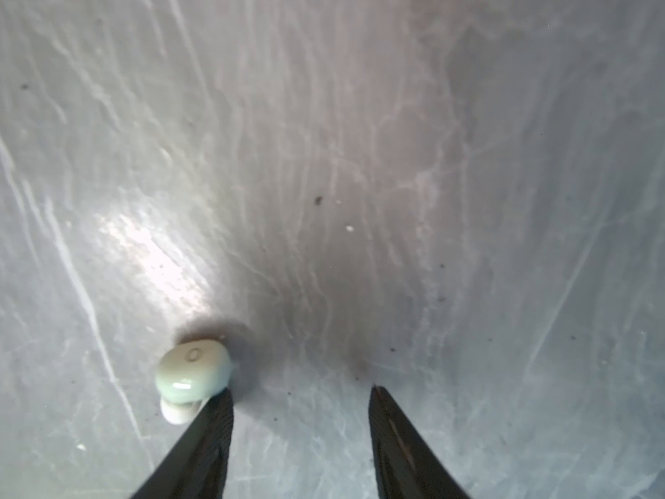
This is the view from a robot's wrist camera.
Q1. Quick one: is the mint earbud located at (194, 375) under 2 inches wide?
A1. Yep.

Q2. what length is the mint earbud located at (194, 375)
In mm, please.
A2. 26 millimeters.

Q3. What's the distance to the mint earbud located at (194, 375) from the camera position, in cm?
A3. 8 centimeters.

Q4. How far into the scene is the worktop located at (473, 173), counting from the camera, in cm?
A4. 8 centimeters.

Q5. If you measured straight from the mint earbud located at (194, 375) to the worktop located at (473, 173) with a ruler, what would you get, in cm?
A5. 10 centimeters.

